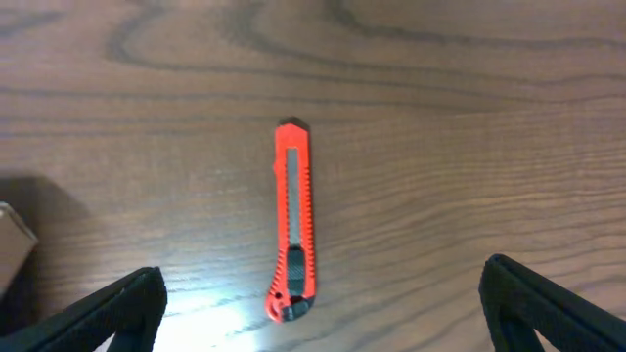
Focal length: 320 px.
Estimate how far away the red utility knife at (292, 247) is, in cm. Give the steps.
Physical span ≈ 15.2 cm
Edge pixels: (289, 319), (300, 121)
Span in the image = √((300 − 289)² + (319 − 121)²) = 198 px
Distance from the camera = focal length × physical span / span in the image = 320 × 15.2 / 198 = 24.6 cm
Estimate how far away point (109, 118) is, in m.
0.241
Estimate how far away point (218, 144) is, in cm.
24.5
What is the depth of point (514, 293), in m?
0.079
